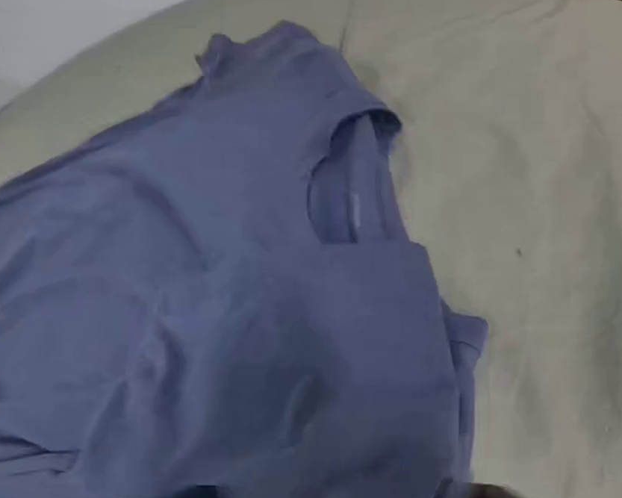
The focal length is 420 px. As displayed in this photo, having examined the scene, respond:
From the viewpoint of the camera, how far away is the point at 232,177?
33.7 centimetres

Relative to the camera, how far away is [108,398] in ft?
0.770

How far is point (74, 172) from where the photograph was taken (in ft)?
1.533

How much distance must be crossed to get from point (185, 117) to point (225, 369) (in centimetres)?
31.7

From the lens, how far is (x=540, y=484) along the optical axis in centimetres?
14.7

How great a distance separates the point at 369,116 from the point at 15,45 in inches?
46.37

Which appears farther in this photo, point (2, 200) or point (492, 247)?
point (2, 200)

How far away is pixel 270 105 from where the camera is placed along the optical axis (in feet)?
1.292

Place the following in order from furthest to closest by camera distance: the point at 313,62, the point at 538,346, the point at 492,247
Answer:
the point at 313,62 → the point at 492,247 → the point at 538,346

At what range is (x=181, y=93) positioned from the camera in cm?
48.4

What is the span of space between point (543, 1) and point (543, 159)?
0.356 meters

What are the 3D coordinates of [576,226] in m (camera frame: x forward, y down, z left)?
(0.226, -0.019, -0.160)

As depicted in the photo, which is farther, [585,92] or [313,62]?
[313,62]

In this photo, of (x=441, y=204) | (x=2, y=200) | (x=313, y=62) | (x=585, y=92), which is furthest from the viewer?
(x=2, y=200)

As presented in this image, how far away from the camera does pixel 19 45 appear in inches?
36.90

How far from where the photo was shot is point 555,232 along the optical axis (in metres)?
0.227

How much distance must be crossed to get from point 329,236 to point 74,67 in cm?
96.8

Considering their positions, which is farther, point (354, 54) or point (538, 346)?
point (354, 54)

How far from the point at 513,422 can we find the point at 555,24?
461mm

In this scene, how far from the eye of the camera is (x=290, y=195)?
0.296m

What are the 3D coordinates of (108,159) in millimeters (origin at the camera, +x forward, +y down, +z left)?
(447, -107, 229)

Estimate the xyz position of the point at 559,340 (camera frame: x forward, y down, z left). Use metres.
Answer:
(0.186, 0.043, -0.125)

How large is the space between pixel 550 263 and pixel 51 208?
0.487 metres
